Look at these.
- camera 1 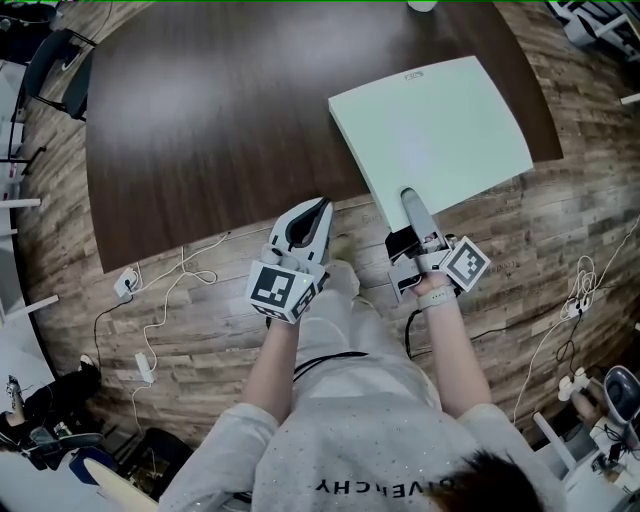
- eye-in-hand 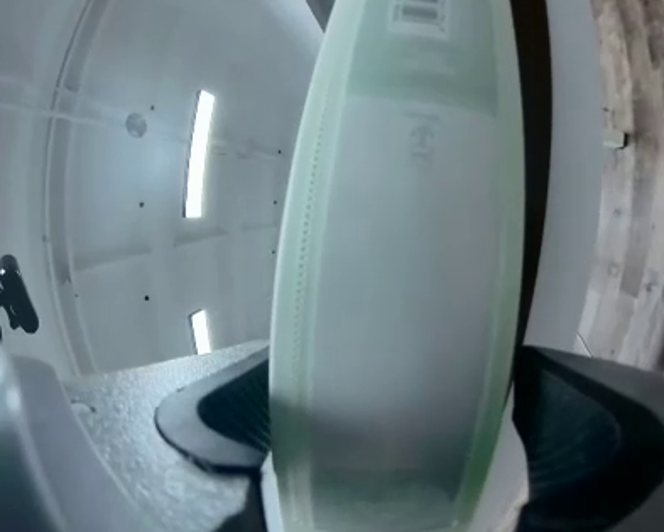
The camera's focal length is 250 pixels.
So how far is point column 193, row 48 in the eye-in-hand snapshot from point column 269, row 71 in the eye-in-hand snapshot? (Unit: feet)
5.1
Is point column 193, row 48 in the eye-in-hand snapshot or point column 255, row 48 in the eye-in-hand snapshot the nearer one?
point column 193, row 48 in the eye-in-hand snapshot
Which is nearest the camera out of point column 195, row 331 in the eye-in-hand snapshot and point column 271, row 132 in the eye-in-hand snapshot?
point column 195, row 331 in the eye-in-hand snapshot
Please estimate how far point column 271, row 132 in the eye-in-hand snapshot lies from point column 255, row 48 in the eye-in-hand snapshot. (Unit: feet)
5.8
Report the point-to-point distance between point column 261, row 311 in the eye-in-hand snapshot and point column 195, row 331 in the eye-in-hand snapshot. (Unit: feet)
9.6
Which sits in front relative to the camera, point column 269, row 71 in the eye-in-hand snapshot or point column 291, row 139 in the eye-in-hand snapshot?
point column 269, row 71 in the eye-in-hand snapshot
